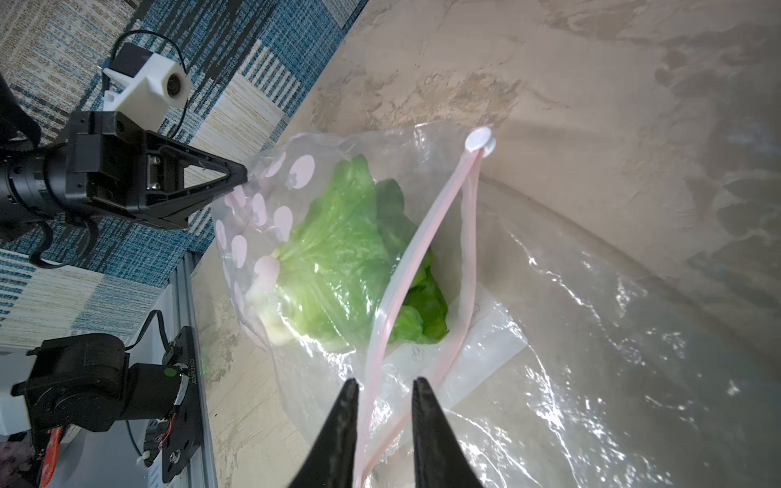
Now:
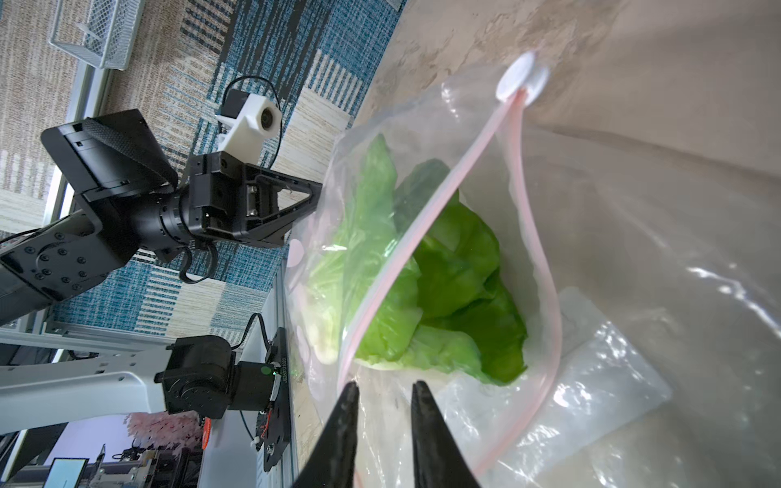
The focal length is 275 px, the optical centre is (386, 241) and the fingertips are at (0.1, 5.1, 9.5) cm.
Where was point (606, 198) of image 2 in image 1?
[503, 225]
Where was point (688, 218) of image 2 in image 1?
[543, 243]
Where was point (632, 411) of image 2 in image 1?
[509, 355]
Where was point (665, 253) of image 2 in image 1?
[531, 262]
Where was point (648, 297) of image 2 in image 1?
[520, 287]
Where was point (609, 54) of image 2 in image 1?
[507, 131]
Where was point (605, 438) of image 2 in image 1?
[495, 374]
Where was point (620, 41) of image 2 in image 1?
[515, 124]
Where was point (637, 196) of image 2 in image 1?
[519, 226]
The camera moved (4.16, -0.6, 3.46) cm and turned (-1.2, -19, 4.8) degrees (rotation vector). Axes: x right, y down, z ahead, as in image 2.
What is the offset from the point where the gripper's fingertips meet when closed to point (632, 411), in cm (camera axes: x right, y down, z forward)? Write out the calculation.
Same point in image 1: (509, 355)
Lens distortion: small
With the camera's turn undone = (509, 355) rotated by (1.2, 19, -4.8) degrees = (654, 359)
Disparity in y = 359 − 411 = -52 px
Pixels from centre = 359 − 241 = 118 px
Depth = (focal length × move down − pixels from centre × move ahead) ÷ disparity = (275 × (-0.6) − 118 × 3.46) ÷ (-52) = (-165 − 408.28) ÷ (-52) = -573.28 ÷ (-52) = 11.0 cm
Right of the camera ≈ 9.9 cm
Down from the camera ≈ 6.4 cm
From the fingertips = (right, down, depth) − fingertips = (9.9, 6.4, 11.0) − (0.1, 5.1, 9.5) = (9.8, 1.3, 1.5) cm
Would the fingertips close on that exact spot? no
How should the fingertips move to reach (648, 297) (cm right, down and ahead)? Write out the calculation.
Same point in image 1: (520, 287)
Lens distortion: small
With the camera's turn undone = (520, 287) rotated by (1.2, 19, -4.8) degrees = (665, 274)
Disparity in y = 274 − 297 = -23 px
Pixels from centre = 274 − 241 = 33 px
Depth = (focal length × move down − pixels from centre × move ahead) ÷ disparity = (275 × (-0.6) − 33 × 3.46) ÷ (-23) = (-165 − 114.18) ÷ (-23) = -279.18 ÷ (-23) = 12.1 cm
Right of the camera ≈ 11.6 cm
Down from the camera ≈ 2.3 cm
From the fingertips = (right, down, depth) − fingertips = (11.6, 2.3, 12.1) − (0.1, 5.1, 9.5) = (11.5, -2.8, 2.6) cm
Would the fingertips close on that exact spot? no
